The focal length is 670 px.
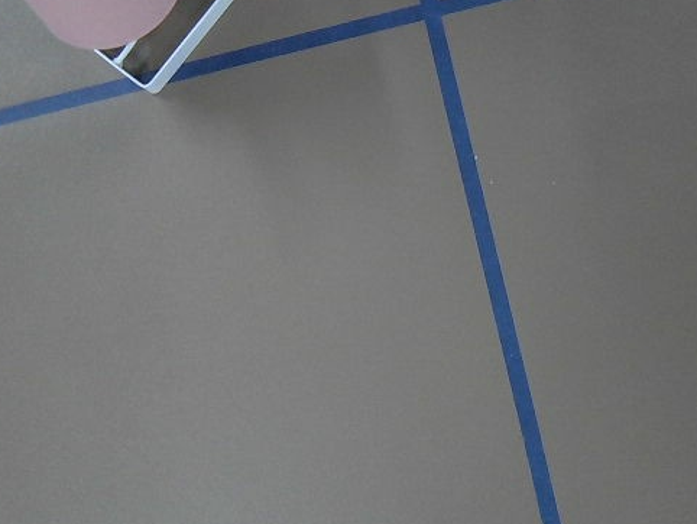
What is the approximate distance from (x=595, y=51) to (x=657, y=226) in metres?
0.106

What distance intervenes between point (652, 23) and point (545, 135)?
8.7 centimetres

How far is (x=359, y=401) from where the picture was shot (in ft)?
1.281

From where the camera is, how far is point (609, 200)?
378 mm

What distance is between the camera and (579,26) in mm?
381

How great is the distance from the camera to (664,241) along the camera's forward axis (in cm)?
37.5

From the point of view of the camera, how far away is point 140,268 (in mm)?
405

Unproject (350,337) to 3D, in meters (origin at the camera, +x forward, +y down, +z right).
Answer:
(0.392, 0.044, 0.001)

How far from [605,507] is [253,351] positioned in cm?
21.9

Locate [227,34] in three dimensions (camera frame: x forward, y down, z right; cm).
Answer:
(40.2, -13.5, -7.2)

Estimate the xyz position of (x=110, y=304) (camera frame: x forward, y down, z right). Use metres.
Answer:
(0.406, 0.025, -0.142)

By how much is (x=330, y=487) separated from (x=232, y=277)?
0.443 feet

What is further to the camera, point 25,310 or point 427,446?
point 25,310

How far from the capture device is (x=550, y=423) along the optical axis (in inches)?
14.93

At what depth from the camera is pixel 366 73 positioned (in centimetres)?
39.3

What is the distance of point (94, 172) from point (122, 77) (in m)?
0.060

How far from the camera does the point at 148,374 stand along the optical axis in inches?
15.88

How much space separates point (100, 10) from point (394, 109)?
16.3 cm

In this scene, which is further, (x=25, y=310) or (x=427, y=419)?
(x=25, y=310)

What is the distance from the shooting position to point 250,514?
39.6cm
